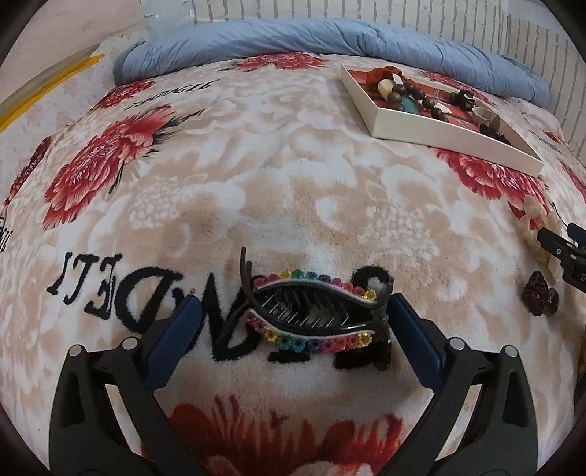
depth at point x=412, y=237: 14 cm.
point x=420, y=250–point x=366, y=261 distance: 4 cm.
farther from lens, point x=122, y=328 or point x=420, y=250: Point x=420, y=250.
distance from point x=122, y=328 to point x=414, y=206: 22 cm.
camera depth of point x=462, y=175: 18 cm.
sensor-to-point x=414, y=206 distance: 15 cm.
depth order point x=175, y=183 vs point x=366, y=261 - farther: Point x=175, y=183.
